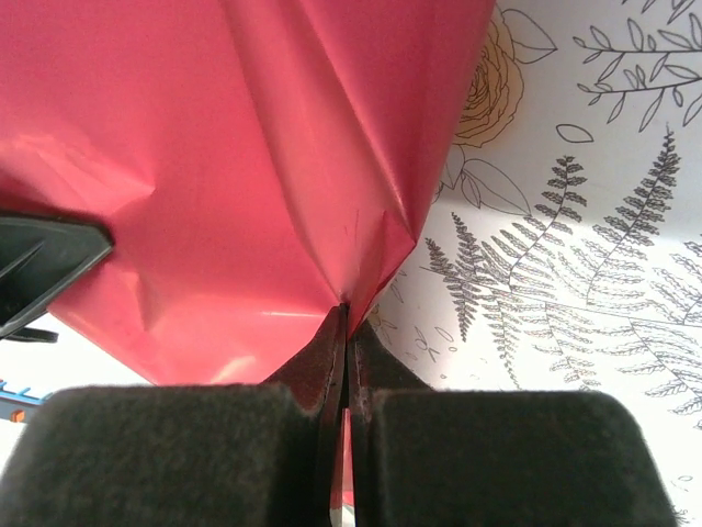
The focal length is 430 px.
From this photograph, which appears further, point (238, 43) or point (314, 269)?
point (314, 269)

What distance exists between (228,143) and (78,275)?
0.348ft

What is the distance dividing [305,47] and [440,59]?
3.8 cm

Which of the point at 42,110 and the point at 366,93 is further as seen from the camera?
the point at 42,110

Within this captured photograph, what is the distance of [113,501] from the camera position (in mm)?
29

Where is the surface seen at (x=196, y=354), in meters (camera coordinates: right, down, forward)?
(-0.077, 0.046, 0.212)

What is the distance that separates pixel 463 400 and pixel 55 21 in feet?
0.61

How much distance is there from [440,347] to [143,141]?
153 millimetres

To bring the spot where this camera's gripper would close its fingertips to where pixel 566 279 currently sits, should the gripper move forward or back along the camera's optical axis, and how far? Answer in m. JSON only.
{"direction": "back", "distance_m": 0.018}

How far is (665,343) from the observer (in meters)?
0.12

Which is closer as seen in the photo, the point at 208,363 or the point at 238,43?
the point at 238,43

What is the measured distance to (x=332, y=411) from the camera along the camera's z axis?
0.219 ft

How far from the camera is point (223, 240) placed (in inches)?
7.06

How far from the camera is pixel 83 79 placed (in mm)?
158

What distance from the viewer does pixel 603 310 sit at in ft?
0.42

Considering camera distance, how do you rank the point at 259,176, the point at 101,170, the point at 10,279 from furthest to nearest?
the point at 10,279, the point at 101,170, the point at 259,176

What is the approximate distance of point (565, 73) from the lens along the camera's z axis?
0.10m

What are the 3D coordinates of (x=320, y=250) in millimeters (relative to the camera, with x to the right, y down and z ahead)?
(-12, -4, 159)

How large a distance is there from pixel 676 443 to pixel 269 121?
165mm

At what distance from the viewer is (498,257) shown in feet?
0.48

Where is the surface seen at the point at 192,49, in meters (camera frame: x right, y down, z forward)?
(-0.053, -0.070, 0.141)

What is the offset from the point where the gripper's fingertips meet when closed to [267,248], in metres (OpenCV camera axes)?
(-0.033, -0.024, 0.024)

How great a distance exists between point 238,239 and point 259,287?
23 mm

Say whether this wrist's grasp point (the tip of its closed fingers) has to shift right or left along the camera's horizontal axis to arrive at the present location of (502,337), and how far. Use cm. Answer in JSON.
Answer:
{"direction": "right", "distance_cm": 5.9}

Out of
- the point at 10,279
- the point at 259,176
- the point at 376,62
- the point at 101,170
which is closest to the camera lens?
the point at 376,62

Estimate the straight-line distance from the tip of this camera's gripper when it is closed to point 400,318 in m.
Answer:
0.07

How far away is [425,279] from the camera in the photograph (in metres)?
0.18
